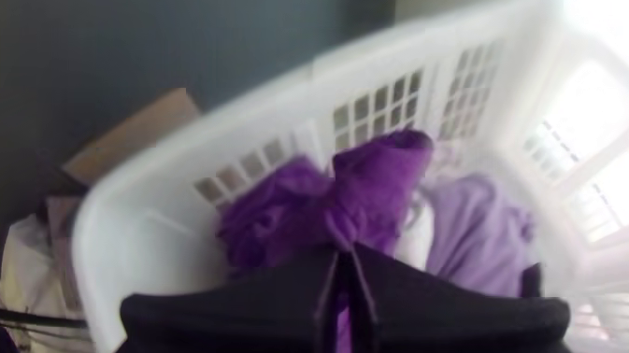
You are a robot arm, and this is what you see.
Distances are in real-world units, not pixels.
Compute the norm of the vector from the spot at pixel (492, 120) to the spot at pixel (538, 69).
0.117 metres
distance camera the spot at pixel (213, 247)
0.315 metres
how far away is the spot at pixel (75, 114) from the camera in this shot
0.464 metres
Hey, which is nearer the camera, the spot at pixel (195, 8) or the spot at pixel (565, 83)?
the spot at pixel (565, 83)
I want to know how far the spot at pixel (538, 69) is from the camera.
0.335 metres
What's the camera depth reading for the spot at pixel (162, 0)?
0.425 metres
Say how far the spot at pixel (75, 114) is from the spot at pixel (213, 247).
0.411 metres
